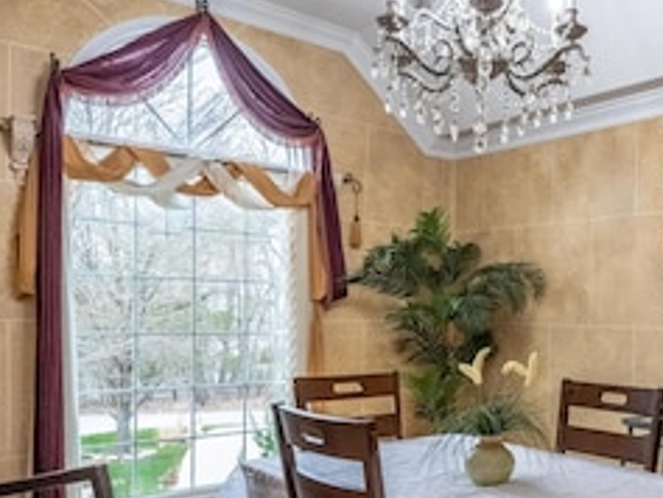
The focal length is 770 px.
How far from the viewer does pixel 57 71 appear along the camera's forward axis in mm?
4045

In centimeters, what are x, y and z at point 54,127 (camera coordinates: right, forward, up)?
(-119, 399, 53)

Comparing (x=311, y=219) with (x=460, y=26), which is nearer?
(x=460, y=26)

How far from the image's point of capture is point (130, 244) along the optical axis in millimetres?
4296

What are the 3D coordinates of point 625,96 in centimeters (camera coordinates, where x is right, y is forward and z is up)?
(158, 396, 83)

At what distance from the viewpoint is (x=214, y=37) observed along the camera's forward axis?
4402mm

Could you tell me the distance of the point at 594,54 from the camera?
3856 mm

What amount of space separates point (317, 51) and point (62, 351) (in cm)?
219

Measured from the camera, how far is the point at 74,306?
13.5 ft

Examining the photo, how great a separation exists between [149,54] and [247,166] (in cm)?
69

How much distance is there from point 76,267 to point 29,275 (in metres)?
0.30

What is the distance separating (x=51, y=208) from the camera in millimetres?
3943

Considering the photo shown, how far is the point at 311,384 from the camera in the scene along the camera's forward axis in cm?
306

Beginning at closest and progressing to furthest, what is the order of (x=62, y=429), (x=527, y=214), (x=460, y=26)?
(x=460, y=26), (x=62, y=429), (x=527, y=214)

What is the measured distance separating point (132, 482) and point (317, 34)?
2688 millimetres

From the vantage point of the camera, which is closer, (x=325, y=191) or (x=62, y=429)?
(x=62, y=429)

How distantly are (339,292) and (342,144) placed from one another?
2.99 ft

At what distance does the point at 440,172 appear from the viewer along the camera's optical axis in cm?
522

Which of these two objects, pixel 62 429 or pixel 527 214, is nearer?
pixel 62 429

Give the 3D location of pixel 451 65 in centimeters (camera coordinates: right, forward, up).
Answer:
(39, 244, 57)

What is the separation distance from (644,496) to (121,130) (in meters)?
3.20

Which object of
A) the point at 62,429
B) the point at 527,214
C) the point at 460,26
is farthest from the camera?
the point at 527,214

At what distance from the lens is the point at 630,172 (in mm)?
3950
